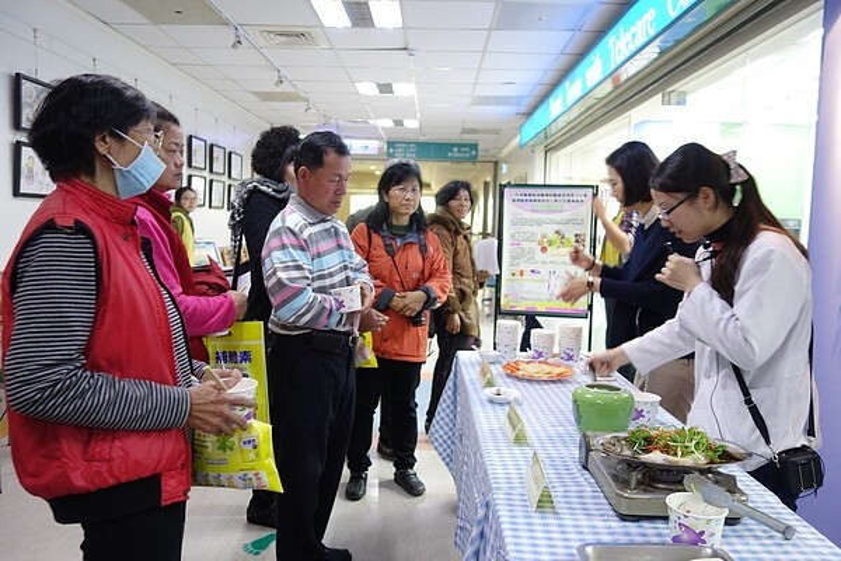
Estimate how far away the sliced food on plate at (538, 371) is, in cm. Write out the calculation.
Opposite edges: (502, 368), (574, 371)
Real size ≈ 24.1 cm
Size in the image = √((574 − 502)² + (371 − 368)²) = 72 px
Focal length ≈ 600 px
Depth = focal length × real size ÷ size in the image = 600 × 24.1 ÷ 72 = 200.8 cm
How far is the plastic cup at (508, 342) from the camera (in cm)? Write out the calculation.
Opposite edges: (509, 319), (506, 360)
Real size ≈ 15.0 cm
Size in the image = √((509 − 506)² + (360 − 319)²) = 41 px
Depth = focal length × real size ÷ size in the image = 600 × 15.0 ÷ 41 = 219.5 cm
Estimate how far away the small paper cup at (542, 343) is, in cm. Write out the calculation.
Opposite edges: (543, 328), (543, 359)
Real size ≈ 11.0 cm
Size in the image = 359 − 328 = 31 px
Depth = focal length × real size ÷ size in the image = 600 × 11.0 ÷ 31 = 212.9 cm
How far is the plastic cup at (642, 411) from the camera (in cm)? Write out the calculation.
Opposite edges: (644, 391), (644, 425)
Real size ≈ 7.9 cm
Size in the image = 425 − 391 = 34 px
Depth = focal length × real size ÷ size in the image = 600 × 7.9 ÷ 34 = 139.4 cm
